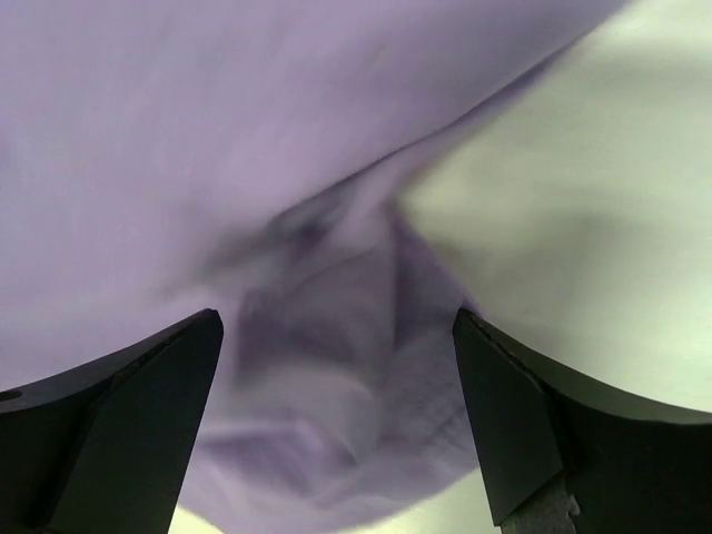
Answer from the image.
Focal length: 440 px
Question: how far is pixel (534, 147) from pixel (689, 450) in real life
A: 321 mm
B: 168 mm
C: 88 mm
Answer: C

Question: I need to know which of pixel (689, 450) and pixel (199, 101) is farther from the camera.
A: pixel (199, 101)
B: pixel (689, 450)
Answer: A

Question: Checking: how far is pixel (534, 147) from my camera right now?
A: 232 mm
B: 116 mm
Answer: B

